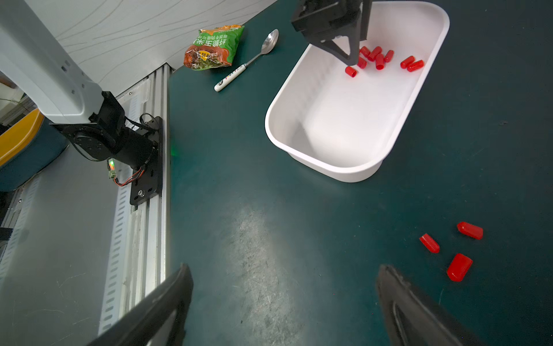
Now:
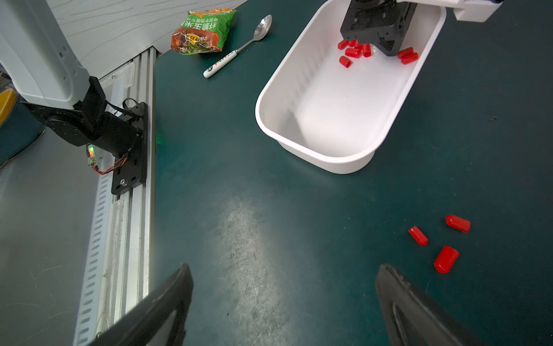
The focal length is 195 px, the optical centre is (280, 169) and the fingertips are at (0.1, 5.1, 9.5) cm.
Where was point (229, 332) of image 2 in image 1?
[244, 339]
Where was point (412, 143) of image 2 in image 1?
[420, 150]
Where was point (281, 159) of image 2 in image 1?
[290, 169]
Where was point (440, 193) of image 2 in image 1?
[451, 200]
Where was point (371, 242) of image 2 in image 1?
[382, 250]
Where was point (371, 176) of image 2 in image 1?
[380, 184]
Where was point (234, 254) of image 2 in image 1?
[246, 262]
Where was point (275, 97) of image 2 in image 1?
[284, 109]
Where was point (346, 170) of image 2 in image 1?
[354, 179]
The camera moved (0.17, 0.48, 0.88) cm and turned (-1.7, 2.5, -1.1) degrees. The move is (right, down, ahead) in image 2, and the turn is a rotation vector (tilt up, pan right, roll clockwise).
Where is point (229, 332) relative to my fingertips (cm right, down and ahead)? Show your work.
Same point in image 1: (244, 339)
Lens distortion: small
With the camera's turn undone = (244, 339) rotated by (1.7, -2.5, 1.1) degrees = (233, 330)
Shift in x = 233 − 229 = 4 px, too small to triangulate
Depth by eye ≈ 22.8 cm
Right of the camera ≈ -6.0 cm
Down from the camera ≈ 17.9 cm
Offset = (right, down, depth) − fingertips = (-6.0, 17.9, 22.8) − (0.1, 5.1, 9.5) = (-6.1, 12.8, 13.3) cm
Between the fingers? no
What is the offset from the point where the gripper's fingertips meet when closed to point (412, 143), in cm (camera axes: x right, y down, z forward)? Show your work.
Same point in image 1: (420, 150)
Lens distortion: small
With the camera's turn undone = (420, 150) rotated by (1.7, -2.5, 1.1) degrees = (408, 147)
Shift in x = 408 − 412 = -4 px, too small to triangulate
Depth by eye ≈ 25.4 cm
Right of the camera ≈ 17.2 cm
Down from the camera ≈ -3.1 cm
Offset = (right, down, depth) − fingertips = (17.2, -3.1, 25.4) − (0.1, 5.1, 9.5) = (17.1, -8.2, 15.9) cm
Between the fingers? no
